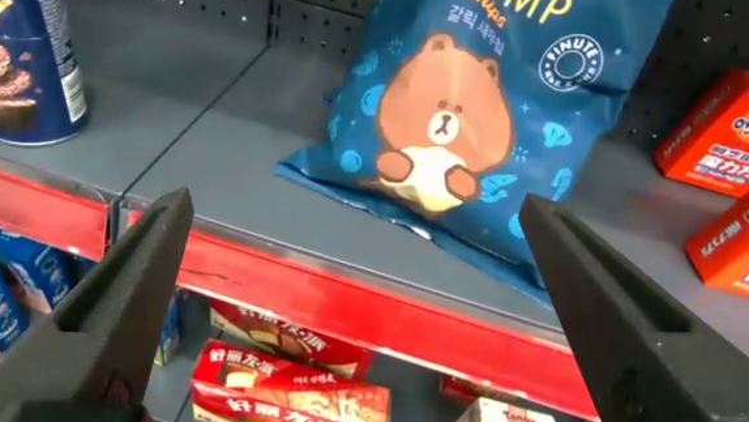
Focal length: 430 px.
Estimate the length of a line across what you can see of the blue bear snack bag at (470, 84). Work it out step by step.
Real size ~ 14.6 cm
Endpoints: (364, 40), (596, 136)
Size in the image = sqrt((596 - 364)**2 + (136 - 40)**2) = 251 px
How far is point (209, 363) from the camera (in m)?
0.474
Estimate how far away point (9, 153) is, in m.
0.269
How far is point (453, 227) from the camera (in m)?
0.256
